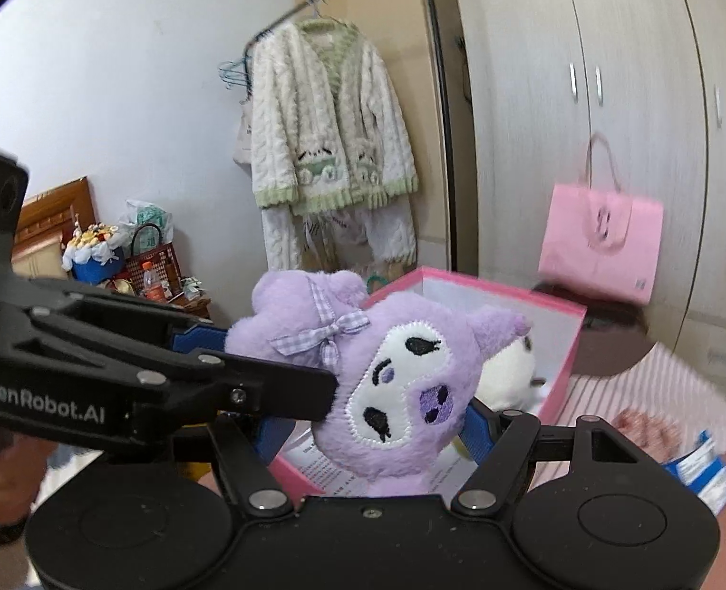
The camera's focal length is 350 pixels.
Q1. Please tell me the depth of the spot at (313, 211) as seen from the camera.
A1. 1040 mm

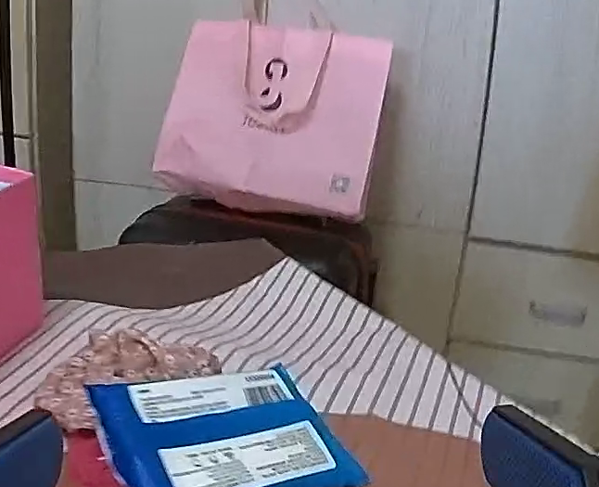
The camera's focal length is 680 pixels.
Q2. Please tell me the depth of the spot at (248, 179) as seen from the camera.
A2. 972 mm

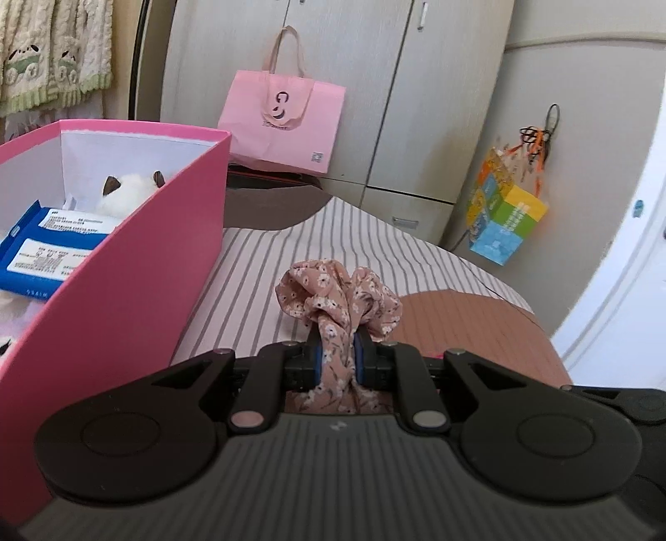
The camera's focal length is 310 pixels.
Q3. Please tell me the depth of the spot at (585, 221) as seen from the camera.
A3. 475 mm

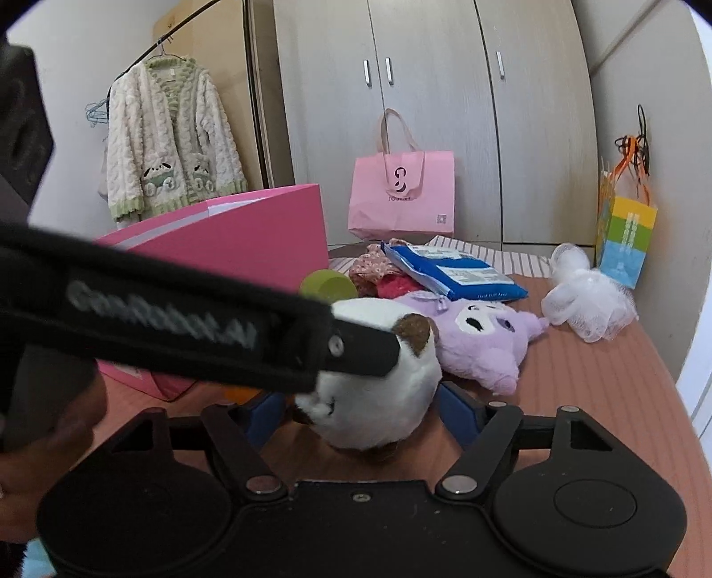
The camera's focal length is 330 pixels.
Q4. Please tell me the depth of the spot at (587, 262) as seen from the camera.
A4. 234 mm

